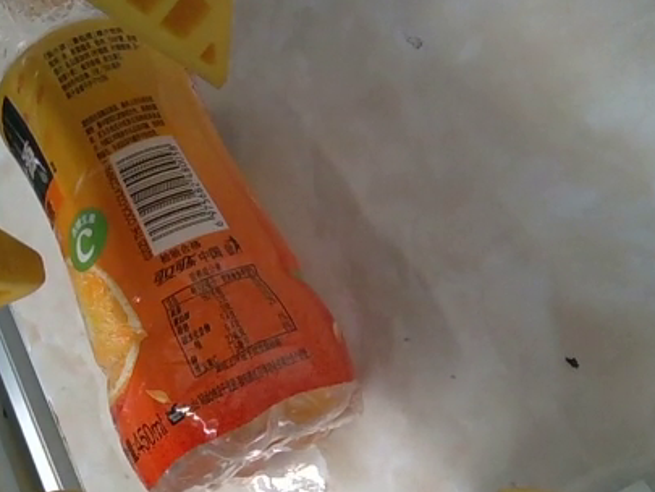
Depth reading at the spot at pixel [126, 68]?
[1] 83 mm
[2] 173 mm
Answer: 2
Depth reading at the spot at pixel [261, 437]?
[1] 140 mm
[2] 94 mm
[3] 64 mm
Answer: 1
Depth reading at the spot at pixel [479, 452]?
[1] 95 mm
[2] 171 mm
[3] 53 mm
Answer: 2
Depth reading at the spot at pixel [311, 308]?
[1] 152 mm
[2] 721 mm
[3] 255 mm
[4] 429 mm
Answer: 1
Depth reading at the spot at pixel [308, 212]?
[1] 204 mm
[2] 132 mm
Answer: 1
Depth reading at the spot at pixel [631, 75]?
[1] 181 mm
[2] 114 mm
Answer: 1
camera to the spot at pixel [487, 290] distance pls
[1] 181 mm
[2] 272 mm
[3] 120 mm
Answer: 1
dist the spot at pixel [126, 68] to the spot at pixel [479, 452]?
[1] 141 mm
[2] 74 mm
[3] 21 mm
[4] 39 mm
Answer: 1
